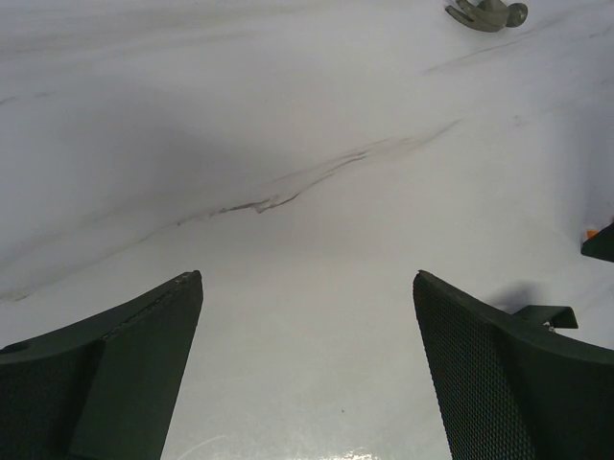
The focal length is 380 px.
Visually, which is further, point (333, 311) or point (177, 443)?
point (333, 311)

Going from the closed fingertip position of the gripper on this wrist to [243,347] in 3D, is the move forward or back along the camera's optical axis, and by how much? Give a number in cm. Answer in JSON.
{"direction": "forward", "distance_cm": 7.3}

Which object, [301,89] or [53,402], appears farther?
[301,89]

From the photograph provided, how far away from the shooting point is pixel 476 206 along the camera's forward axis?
310 mm

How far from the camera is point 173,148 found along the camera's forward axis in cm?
22.2

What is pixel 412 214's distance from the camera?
283mm

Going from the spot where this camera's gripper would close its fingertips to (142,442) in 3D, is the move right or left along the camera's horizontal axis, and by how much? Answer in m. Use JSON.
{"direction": "left", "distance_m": 0.039}

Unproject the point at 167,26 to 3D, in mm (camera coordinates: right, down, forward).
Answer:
(-86, -127, 229)

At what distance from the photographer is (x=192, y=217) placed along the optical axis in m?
0.22

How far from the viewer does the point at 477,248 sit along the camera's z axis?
0.30 metres

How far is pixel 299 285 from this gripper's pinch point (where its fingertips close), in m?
0.09

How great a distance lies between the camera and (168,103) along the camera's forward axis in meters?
0.22

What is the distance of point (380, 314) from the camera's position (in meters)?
0.26

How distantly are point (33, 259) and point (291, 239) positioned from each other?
140 mm

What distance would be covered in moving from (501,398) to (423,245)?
8.31 inches

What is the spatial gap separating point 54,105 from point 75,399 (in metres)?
0.18

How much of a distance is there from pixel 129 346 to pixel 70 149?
0.15 meters

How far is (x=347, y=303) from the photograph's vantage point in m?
0.25

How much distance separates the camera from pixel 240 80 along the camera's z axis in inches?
9.59

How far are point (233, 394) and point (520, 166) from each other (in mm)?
307

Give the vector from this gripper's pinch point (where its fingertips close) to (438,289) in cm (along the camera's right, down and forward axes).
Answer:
(4.9, 0.1, -2.8)

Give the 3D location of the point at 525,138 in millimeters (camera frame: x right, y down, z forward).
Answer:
(202, -86, 345)

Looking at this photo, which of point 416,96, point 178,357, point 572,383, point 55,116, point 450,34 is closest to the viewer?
point 572,383

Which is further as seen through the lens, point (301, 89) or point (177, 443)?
point (301, 89)

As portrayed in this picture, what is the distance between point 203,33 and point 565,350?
0.827 feet

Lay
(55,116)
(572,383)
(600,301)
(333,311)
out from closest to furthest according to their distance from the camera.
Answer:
(572,383) < (55,116) < (333,311) < (600,301)

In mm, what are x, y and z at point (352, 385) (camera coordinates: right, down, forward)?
(30, 102, 247)
